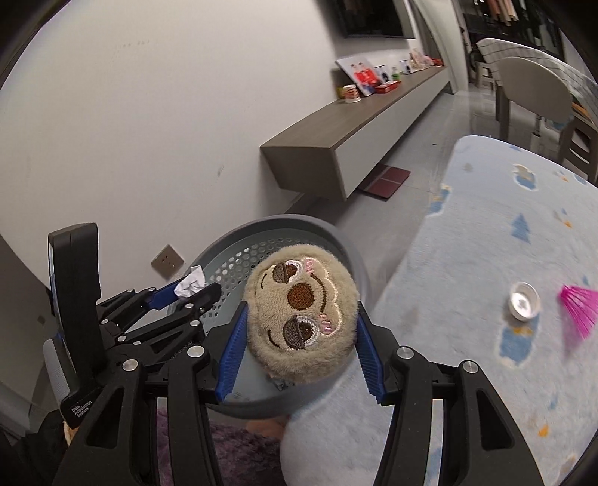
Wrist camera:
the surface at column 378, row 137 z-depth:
0.767 m
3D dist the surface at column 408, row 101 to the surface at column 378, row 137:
0.459 m
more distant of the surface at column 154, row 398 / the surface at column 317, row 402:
the surface at column 317, row 402
